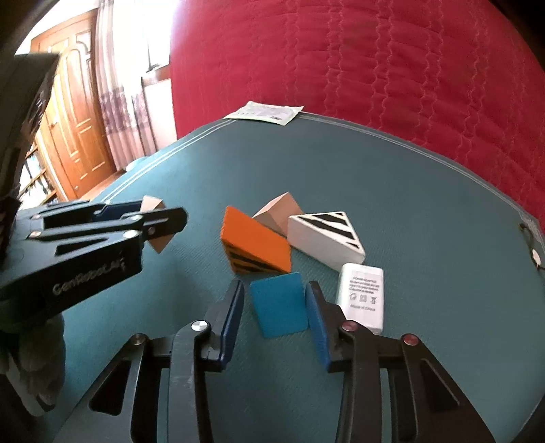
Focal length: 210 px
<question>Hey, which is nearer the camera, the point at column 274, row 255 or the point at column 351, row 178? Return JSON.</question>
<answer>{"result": "point at column 274, row 255"}</answer>
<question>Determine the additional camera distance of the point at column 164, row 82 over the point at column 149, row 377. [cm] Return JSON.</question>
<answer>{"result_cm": 99.7}</answer>
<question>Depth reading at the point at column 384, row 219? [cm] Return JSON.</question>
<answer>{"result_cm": 18.4}</answer>
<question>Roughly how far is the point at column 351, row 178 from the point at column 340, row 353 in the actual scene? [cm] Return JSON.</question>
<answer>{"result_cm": 20.7}</answer>
